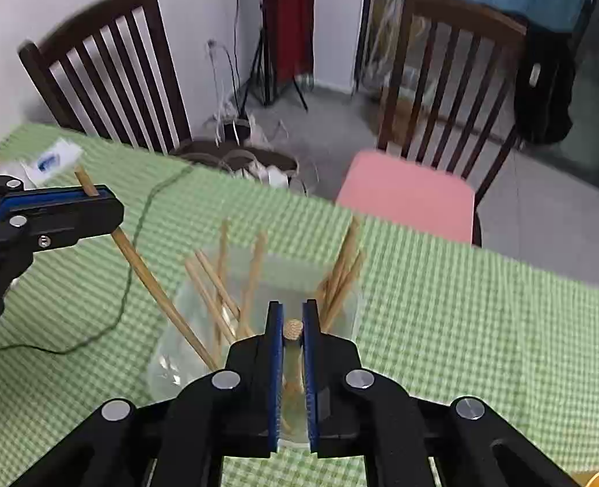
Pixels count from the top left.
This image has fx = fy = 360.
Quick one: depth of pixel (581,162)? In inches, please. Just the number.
63.4

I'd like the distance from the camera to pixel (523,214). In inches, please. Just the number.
58.5

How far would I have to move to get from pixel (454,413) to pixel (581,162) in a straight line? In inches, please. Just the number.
91.8

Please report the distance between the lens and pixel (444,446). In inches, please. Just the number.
2.5

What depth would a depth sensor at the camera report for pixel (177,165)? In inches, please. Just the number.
22.5

